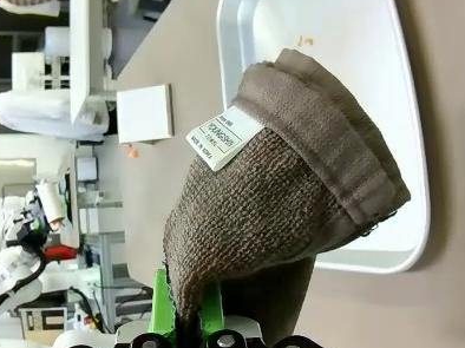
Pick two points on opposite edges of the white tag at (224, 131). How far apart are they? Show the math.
Actual size ≈ 2.0 cm
Endpoints: (201, 155), (244, 112)
Size in pixels = √((244 − 201)² + (155 − 112)²) = 61 px
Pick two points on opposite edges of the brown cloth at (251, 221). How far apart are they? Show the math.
Actual size ≈ 8.3 cm
Endpoints: (176, 309), (356, 101)
Size in pixels = √((356 − 176)² + (309 − 101)²) = 275 px
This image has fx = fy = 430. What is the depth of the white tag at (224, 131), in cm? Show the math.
Distance from the camera = focal length × actual size / size in pixels = 430 × 2.0 / 61 = 14.1 cm
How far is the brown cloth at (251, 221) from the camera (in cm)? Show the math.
Distance from the camera = focal length × actual size / size in pixels = 430 × 8.3 / 275 = 13.0 cm
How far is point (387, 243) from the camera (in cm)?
33.2
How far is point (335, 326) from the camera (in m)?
0.396
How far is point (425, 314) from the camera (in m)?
0.290
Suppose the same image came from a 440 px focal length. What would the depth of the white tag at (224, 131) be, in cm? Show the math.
Distance from the camera = focal length × actual size / size in pixels = 440 × 2.0 / 61 = 14.4 cm
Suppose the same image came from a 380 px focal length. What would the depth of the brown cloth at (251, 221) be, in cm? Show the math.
Distance from the camera = focal length × actual size / size in pixels = 380 × 8.3 / 275 = 11.5 cm
